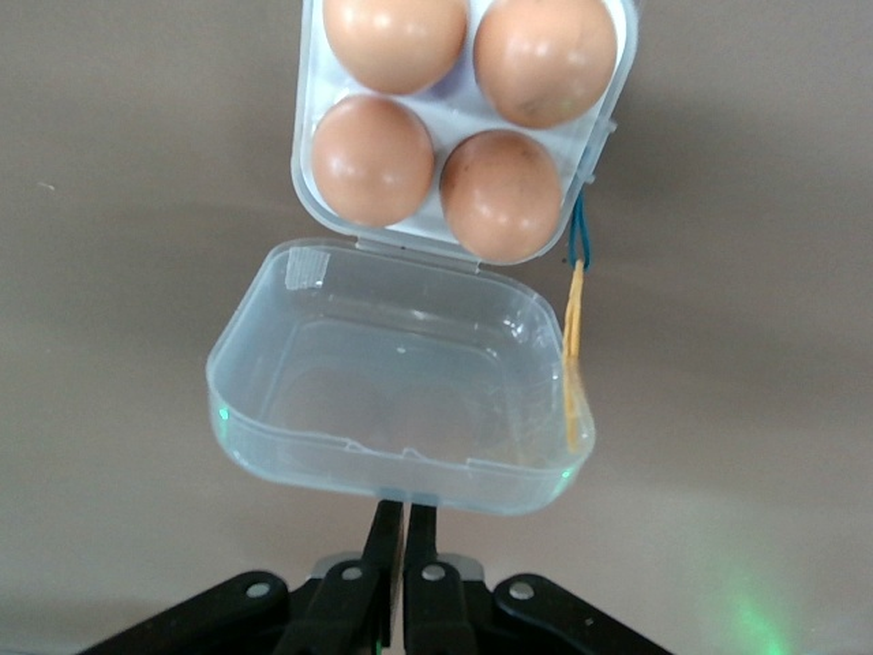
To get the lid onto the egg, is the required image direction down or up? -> Up.
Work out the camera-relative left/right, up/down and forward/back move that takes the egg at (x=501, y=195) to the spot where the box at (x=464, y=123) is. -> 0 in left, 1 in up and 0 in forward.
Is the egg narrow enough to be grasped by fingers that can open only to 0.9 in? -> No.
